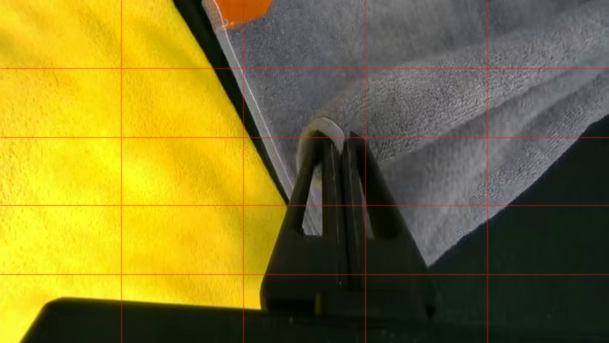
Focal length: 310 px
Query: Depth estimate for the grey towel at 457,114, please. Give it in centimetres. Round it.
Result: 17
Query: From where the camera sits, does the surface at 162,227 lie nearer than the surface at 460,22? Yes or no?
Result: yes
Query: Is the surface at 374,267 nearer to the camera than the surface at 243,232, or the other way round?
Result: surface at 374,267
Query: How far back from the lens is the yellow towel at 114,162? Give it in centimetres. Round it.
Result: 15
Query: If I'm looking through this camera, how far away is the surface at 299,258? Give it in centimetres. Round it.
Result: 8
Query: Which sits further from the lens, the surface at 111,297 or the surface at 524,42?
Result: surface at 524,42
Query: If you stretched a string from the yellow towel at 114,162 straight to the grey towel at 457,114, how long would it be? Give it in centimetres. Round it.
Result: 18
